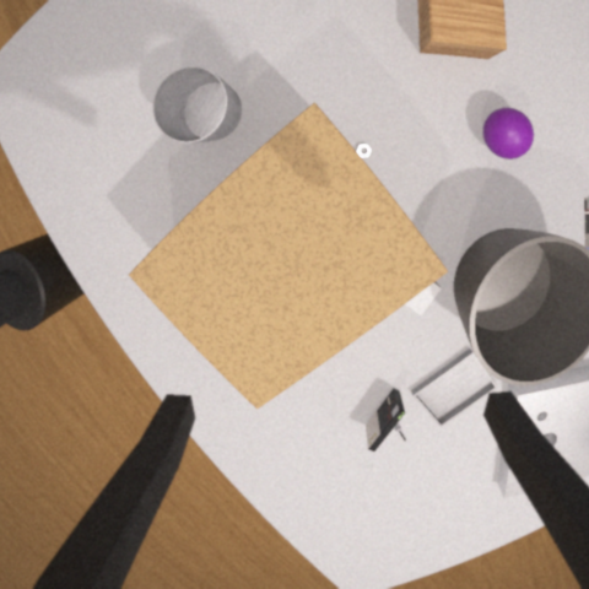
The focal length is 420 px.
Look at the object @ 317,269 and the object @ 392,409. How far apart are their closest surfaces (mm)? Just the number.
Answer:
103
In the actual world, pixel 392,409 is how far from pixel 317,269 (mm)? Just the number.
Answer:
180
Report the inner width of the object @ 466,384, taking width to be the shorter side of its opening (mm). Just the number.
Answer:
48
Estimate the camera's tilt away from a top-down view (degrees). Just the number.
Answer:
20
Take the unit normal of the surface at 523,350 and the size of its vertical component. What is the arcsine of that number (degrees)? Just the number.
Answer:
8
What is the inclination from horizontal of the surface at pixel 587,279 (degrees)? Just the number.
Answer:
85
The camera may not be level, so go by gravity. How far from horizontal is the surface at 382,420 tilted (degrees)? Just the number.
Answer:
89
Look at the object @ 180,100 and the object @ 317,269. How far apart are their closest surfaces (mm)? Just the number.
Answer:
35
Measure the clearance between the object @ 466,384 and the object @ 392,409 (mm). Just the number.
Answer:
11
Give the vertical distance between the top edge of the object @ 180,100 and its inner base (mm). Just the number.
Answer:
59
